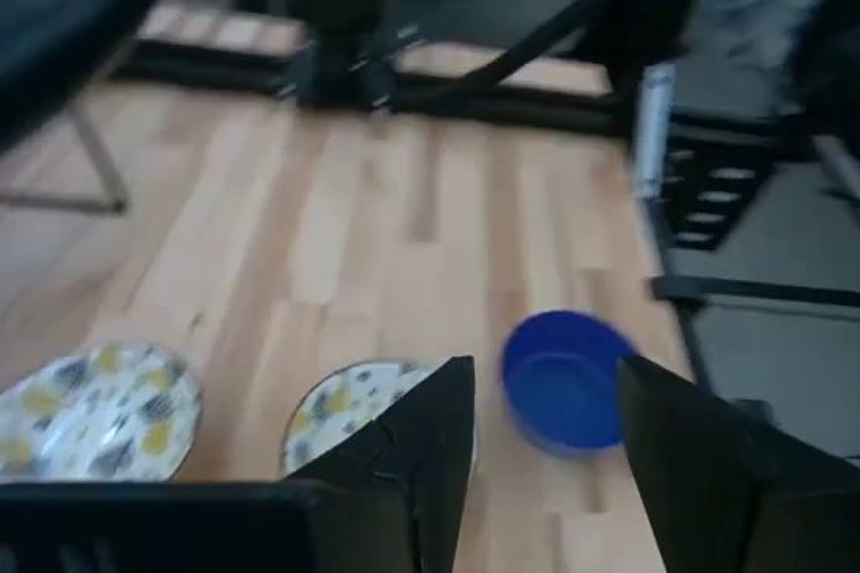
**Question:** With col = 1 - int(2 * x / width), which index would the top blue bowl at <566, 349> get, column 0 or column 1?
**Answer:** Column 0

**Question:** Which half of a mirrored copy of this photo contains the part of the patterned bowl at <94, 420>, right or left?
**Answer:** Right

